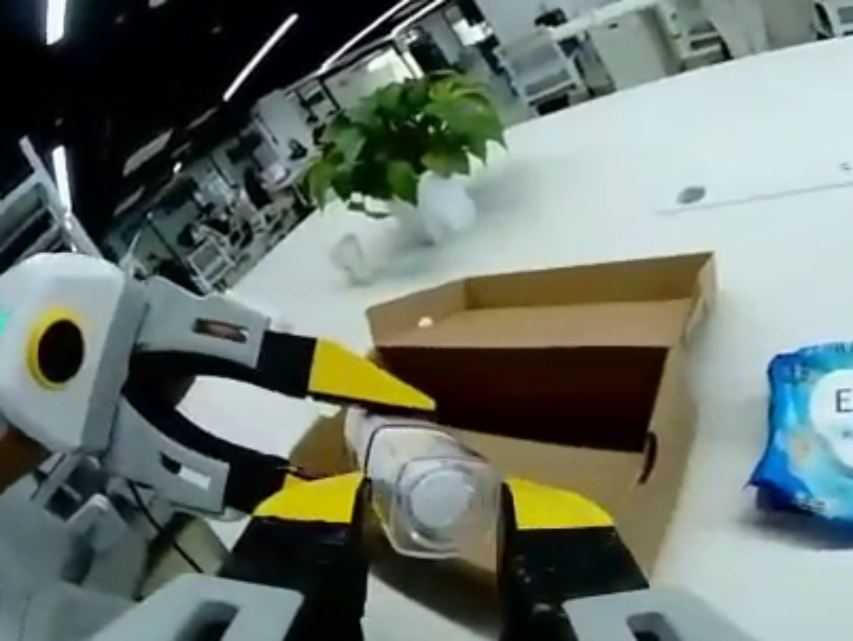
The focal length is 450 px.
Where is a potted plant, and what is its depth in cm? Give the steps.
Pixel: (395, 153)
Endpoints: (334, 118), (468, 172)
Apparent size = √((468 − 334)² + (172 − 118)²) = 144 px
Actual size ≈ 24.1 cm
Distance = focal length × actual size ÷ apparent size = 450 × 24.1 ÷ 144 = 75.3 cm
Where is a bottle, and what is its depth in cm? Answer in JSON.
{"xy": [438, 489], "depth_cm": 10.5}
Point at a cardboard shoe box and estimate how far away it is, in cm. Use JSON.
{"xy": [550, 370], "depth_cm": 30.6}
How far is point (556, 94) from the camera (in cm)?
310.4
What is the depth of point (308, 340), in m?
0.16
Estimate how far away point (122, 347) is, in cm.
14.8
